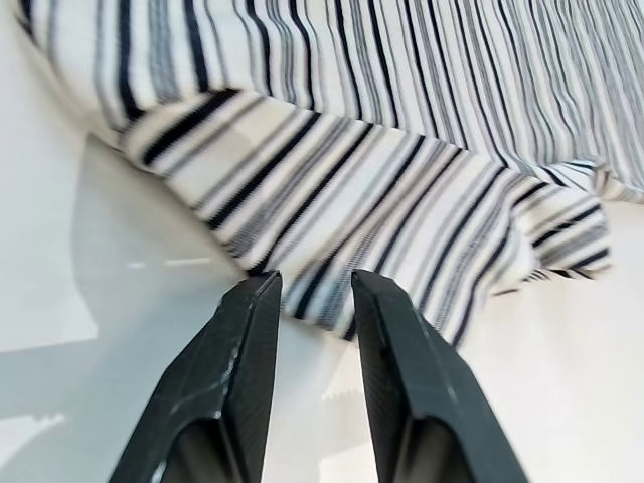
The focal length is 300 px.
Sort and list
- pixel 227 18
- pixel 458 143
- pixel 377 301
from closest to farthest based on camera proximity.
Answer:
pixel 377 301 < pixel 227 18 < pixel 458 143

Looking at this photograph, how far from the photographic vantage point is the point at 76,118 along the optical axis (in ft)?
0.290

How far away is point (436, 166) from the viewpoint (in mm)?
130

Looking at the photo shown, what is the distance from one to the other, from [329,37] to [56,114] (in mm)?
99

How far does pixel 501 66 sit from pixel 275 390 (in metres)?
0.200

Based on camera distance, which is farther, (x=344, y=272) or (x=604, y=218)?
(x=604, y=218)

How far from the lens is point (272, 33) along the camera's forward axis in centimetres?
10.9

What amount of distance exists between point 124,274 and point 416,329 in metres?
0.083

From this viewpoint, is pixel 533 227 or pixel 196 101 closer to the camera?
pixel 196 101

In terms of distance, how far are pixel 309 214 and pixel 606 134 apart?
22.6 centimetres

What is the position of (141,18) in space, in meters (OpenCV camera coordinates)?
(-0.053, -0.071, 0.090)

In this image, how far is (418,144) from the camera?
0.128m

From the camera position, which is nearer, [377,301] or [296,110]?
[377,301]

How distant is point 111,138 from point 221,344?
7.1cm

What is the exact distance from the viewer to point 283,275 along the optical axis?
102mm

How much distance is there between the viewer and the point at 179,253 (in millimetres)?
95

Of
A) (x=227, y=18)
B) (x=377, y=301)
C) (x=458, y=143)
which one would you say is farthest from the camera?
(x=458, y=143)

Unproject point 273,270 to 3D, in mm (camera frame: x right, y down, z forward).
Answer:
(-16, 4, 101)

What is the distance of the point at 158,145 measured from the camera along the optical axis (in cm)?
9.1

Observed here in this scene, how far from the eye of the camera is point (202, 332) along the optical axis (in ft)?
0.218

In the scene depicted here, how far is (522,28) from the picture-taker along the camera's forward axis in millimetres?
184

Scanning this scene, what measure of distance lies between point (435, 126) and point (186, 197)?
4.39 inches

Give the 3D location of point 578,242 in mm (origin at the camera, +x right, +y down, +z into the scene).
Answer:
(124, -8, 146)
